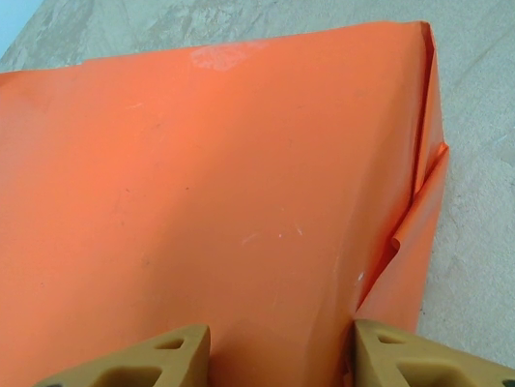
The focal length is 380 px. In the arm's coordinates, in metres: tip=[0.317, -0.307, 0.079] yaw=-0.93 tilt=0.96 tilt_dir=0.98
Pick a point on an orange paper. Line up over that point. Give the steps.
Orange paper: at (243, 189)
Where the gripper would land: (278, 339)
Offset right in the image ≈ -0.008 m
Offset up in the image ≈ 0.040 m
Image right, in the arm's axes = (cos(yaw), sin(yaw)) = (cos(-0.93), sin(-0.93)) = (0.598, -0.802)
Image up, in the arm's axes = (-sin(yaw), cos(yaw)) = (0.802, 0.598)
Move = offset right * image right + offset up * image up = -0.008 * (0.598, -0.802) + 0.040 * (0.802, 0.598) = (0.027, 0.030) m
New position = tip + move = (0.317, -0.307) + (0.027, 0.030) = (0.344, -0.277) m
Length of the move = sqrt(0.027^2 + 0.030^2) = 0.040 m
Already lined up (within 0.02 m)? 0.040 >= 0.02, so no
